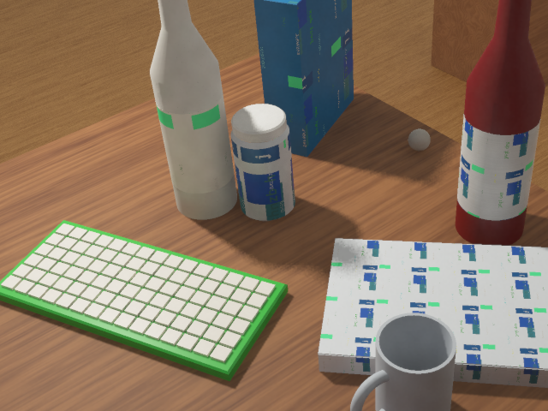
3D dist pixel (175, 177) to the book at (470, 293) (inches): 14.3
3D dist the keyboard at (145, 297) to the jar at (263, 162) (inches): 7.7
3D dist pixel (484, 194) to the ball at (419, 139) (inches): 7.6
3D dist pixel (156, 177) to pixel (448, 27) (inches): 79.3
3D dist pixel (195, 156) to pixel (39, 197) (inches): 9.8
pixel (484, 194) distance from lens (inches): 32.7
the keyboard at (145, 297) depth (from camera) (inches): 32.8
